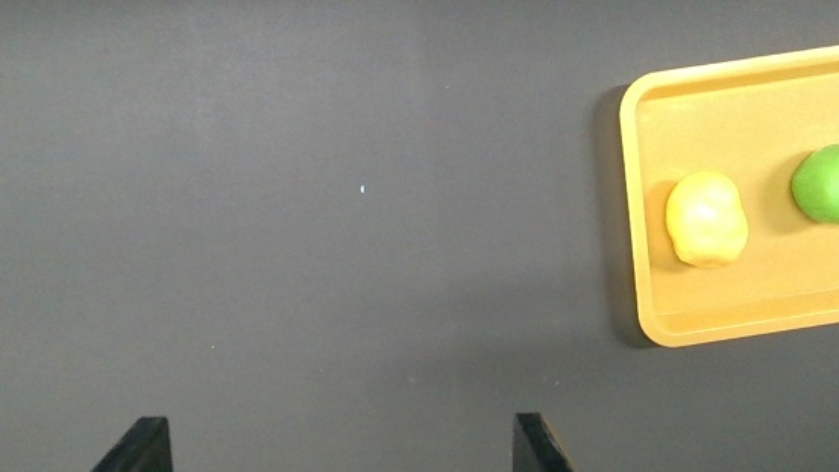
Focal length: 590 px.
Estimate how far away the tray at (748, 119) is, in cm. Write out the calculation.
Actual size ≈ 26.3 cm
Edges: (738, 61), (763, 333)
Size in pixels = sqrt((763 - 738)^2 + (333 - 61)^2) = 273 px
Depth = focal length * actual size / size in pixels = 590 * 26.3 / 273 = 56.8 cm
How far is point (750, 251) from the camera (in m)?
0.585
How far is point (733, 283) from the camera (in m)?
0.589
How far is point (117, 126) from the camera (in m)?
0.563
